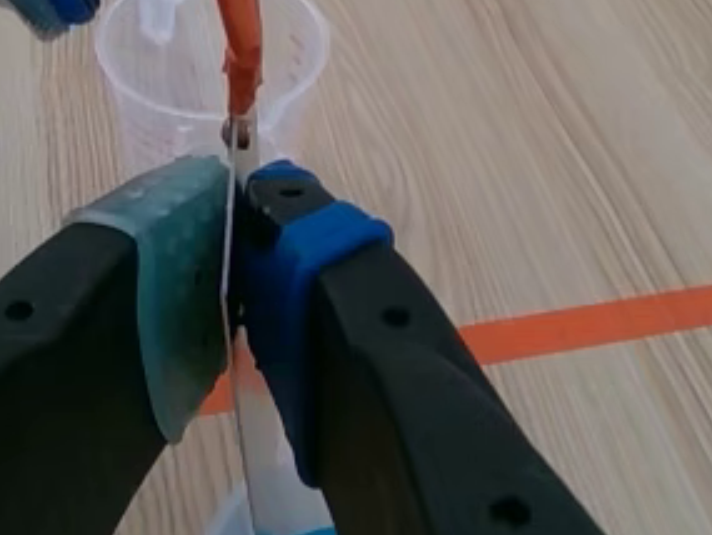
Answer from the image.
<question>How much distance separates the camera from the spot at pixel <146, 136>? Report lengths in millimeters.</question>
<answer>388 mm</answer>
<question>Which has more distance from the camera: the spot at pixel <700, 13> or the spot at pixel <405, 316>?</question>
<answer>The spot at pixel <700, 13></answer>
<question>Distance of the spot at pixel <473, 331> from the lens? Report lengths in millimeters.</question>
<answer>424 mm</answer>
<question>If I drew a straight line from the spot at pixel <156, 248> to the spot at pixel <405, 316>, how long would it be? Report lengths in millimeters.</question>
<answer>29 mm</answer>
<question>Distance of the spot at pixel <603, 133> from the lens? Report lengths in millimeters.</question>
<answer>500 mm</answer>
